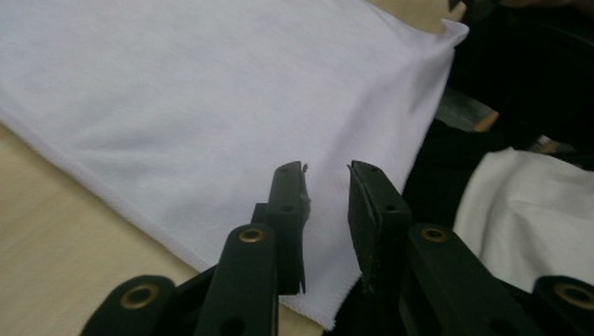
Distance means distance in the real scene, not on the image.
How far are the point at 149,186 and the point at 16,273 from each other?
0.211 feet

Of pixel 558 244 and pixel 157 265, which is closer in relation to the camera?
pixel 157 265

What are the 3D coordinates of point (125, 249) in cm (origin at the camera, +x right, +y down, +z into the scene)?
(-8.3, 4.0, 14.7)

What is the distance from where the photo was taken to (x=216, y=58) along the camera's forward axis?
242 mm

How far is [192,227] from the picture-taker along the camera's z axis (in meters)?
0.162

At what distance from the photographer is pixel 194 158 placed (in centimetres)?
18.3

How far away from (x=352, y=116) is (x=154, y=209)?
15.6 cm

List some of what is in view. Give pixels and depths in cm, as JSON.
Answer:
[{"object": "towel", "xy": [210, 105], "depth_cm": 21.1}]

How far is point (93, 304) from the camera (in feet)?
0.430

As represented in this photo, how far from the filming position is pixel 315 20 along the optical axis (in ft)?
1.047

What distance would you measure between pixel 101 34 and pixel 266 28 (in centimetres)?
13.6

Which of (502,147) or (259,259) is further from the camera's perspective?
(502,147)

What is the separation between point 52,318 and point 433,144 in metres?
0.342

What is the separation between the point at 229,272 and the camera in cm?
5.9

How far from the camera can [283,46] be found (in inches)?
10.79

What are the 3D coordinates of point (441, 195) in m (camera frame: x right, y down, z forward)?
(0.141, 0.027, 0.290)

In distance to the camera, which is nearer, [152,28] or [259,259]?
[259,259]

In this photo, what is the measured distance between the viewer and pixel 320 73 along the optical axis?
264 mm
